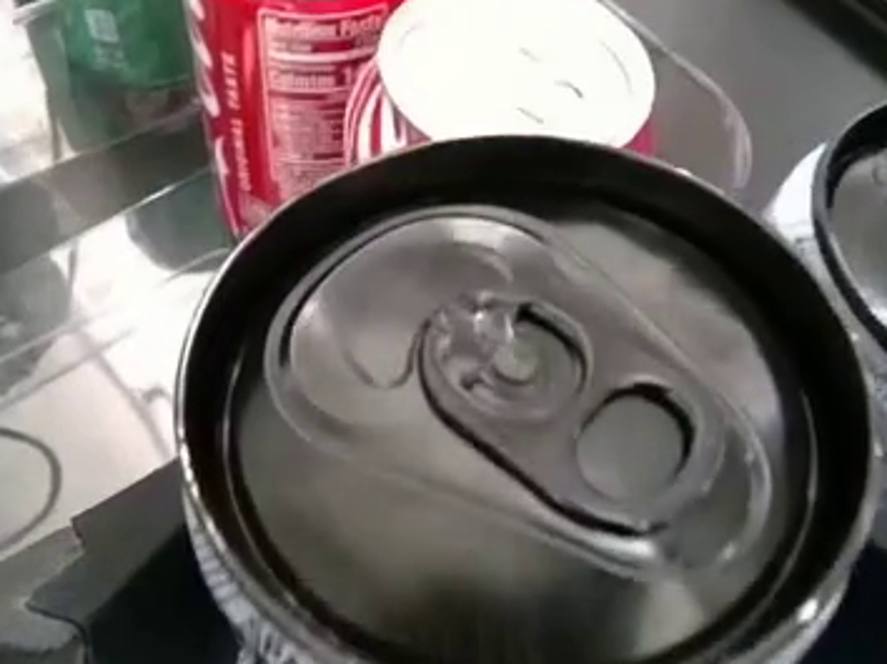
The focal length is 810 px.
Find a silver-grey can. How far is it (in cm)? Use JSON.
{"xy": [524, 432], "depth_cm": 6.8}
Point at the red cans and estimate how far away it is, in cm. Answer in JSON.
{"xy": [306, 18], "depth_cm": 19.0}
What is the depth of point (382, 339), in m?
0.07
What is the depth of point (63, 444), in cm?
24.6
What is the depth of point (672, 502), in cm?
6.5
